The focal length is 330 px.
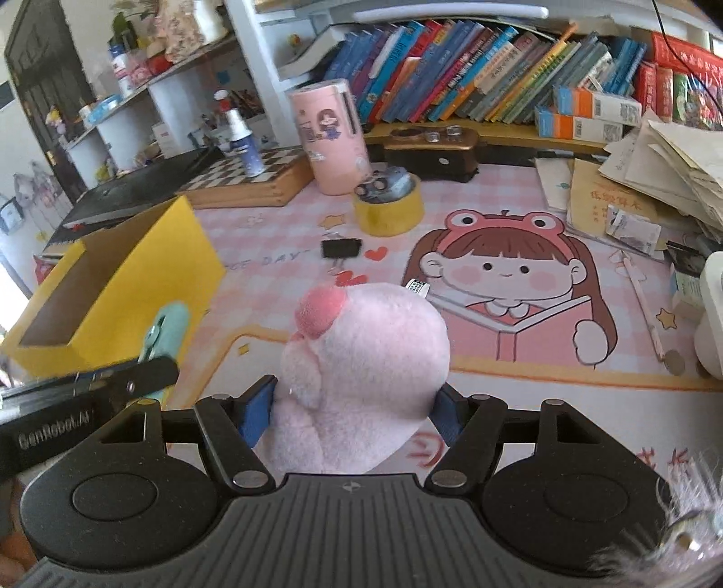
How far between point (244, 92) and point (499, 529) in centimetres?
95.1

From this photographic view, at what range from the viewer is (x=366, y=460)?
0.372 feet

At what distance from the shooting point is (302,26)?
57.0cm

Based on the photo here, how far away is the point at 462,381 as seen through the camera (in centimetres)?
23.1

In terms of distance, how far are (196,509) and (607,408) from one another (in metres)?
0.252

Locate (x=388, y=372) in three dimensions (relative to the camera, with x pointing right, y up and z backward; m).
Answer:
(0.013, -0.024, -0.109)

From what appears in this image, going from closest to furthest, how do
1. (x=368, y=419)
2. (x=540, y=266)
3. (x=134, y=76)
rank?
(x=368, y=419) → (x=540, y=266) → (x=134, y=76)

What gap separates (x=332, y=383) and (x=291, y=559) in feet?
0.244

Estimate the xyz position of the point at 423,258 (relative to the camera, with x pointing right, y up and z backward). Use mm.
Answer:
(76, 42, -335)

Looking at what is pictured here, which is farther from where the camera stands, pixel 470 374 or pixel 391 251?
pixel 391 251

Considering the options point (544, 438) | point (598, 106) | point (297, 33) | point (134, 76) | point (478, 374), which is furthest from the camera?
point (134, 76)

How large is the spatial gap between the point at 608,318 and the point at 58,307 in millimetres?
640

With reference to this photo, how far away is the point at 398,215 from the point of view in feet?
1.184

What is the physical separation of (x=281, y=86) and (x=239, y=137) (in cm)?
15.4

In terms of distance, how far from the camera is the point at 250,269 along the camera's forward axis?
40.0cm

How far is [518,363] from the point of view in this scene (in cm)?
22.8

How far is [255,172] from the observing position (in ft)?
1.633

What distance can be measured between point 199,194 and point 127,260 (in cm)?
36.2

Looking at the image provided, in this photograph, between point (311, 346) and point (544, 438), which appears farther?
point (311, 346)

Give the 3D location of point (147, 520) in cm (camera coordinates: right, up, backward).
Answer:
(-3.3, -3.6, -3.9)

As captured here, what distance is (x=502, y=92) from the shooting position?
1.421 feet

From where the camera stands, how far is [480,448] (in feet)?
0.214

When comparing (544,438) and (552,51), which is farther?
(552,51)
